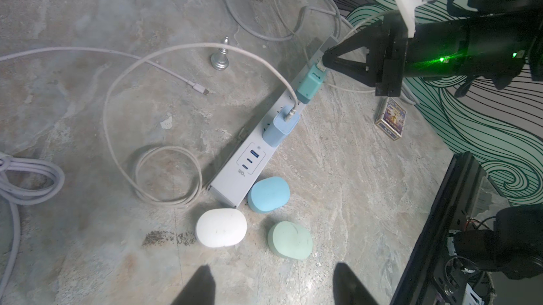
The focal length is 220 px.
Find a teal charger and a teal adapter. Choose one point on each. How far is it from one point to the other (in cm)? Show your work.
Teal charger: pixel (268, 195), depth ≈ 29.4 cm
Teal adapter: pixel (310, 84), depth ≈ 32.8 cm
Difference across the image ≈ 15.9 cm
Depth difference = 32.8 - 29.4 = 3.4 cm
Distance = sqrt(difference across the image^2 + depth difference^2) = sqrt(15.9^2 + 3.4^2) = 16.3 cm
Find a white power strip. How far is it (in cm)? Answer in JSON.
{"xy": [231, 184], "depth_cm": 27.3}
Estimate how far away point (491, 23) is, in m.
0.22
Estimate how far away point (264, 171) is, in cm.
33.5
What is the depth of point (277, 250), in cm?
27.2
